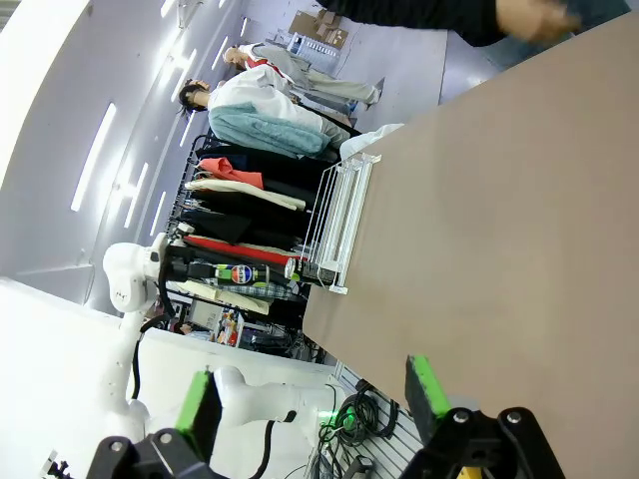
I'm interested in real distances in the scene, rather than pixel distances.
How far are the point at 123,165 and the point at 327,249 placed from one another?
3375mm

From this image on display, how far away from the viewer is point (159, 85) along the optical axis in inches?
144.17

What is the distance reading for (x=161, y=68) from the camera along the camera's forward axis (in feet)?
11.844

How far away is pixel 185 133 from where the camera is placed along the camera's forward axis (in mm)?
4785

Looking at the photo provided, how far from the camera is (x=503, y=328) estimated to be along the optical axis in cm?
41.3

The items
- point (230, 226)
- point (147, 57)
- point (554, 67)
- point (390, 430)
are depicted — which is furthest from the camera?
point (147, 57)

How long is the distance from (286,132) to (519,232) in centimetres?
147.2

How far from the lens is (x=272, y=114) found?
171.1 cm

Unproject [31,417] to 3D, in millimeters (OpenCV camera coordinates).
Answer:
(-1077, 639, 922)

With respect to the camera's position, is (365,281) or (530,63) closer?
(530,63)

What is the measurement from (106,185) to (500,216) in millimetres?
3835

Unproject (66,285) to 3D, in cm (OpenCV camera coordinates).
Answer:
(-248.9, 38.6, 292.4)

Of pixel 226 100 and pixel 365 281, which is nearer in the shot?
pixel 365 281

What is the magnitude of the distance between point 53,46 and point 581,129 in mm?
2825

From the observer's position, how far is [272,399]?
90.2cm

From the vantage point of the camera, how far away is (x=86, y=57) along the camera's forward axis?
89.42 inches

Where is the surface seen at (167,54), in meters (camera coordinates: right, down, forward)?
(-1.816, -2.284, 3.607)

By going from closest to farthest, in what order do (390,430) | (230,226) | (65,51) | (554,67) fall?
(554,67) → (390,430) → (230,226) → (65,51)

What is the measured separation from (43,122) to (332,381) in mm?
2733

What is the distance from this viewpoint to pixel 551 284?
1.186 ft

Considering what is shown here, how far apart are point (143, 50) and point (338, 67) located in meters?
2.626

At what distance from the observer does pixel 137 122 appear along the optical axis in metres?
3.486

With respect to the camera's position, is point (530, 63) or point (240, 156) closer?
point (530, 63)
